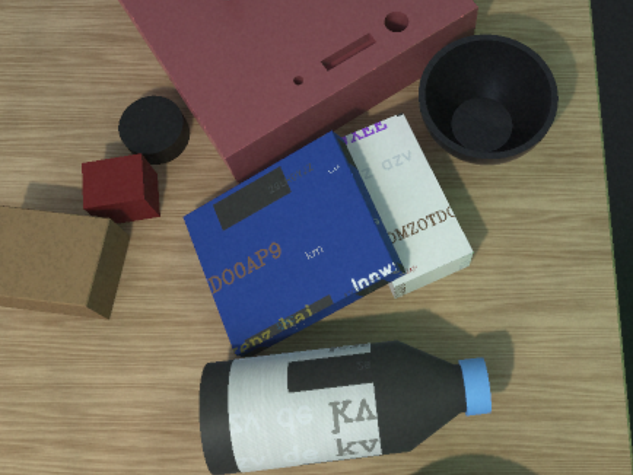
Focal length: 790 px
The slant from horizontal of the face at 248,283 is 18°.
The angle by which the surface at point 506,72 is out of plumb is 26°.
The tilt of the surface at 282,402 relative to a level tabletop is 0°.
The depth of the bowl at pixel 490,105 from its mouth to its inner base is 1.6 inches.
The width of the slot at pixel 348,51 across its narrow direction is 0.3 inches.
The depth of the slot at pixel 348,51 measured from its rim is 0.3 inches.
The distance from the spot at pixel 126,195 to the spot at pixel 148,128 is 2.1 inches.
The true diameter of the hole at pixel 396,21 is 0.6 inches.
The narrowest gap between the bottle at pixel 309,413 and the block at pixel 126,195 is 4.2 inches.
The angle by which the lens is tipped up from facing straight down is 18°.
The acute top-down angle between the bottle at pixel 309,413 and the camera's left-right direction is 5°.
